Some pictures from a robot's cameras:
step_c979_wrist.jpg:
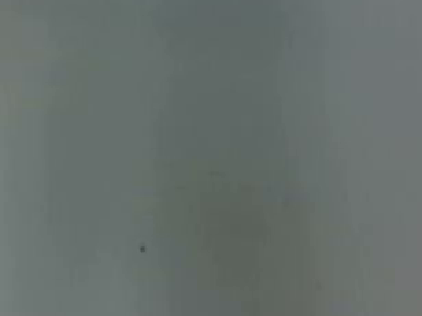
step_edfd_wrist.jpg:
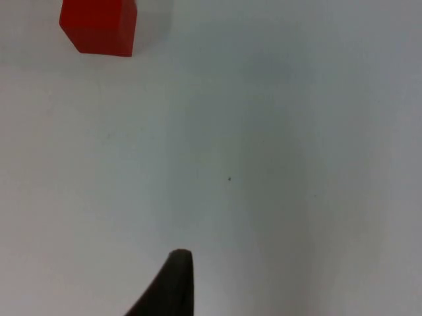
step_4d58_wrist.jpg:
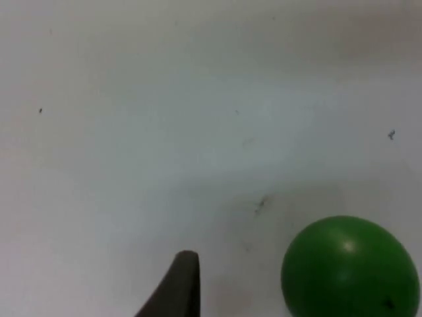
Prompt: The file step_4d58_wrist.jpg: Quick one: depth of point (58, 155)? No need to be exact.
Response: Somewhere near 15 cm.

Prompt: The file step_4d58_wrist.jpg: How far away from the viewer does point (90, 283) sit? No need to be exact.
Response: Roughly 15 cm.

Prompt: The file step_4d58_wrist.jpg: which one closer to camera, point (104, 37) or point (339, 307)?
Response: The closer one is point (339, 307).

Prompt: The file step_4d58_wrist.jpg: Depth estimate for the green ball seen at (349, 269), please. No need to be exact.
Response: Roughly 12 cm from the viewpoint.

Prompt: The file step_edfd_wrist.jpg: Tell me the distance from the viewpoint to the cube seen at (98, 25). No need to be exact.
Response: Approximately 32 cm.

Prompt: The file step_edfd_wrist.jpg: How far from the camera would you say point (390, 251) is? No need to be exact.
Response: 33 cm, roughly.

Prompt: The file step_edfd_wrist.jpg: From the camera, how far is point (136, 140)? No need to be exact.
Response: 35 cm.

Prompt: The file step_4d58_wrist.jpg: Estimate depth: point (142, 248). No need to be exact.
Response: Point (142, 248) sits about 15 cm away.

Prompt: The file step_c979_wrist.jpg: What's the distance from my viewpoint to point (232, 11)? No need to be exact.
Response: About 38 cm from the camera.

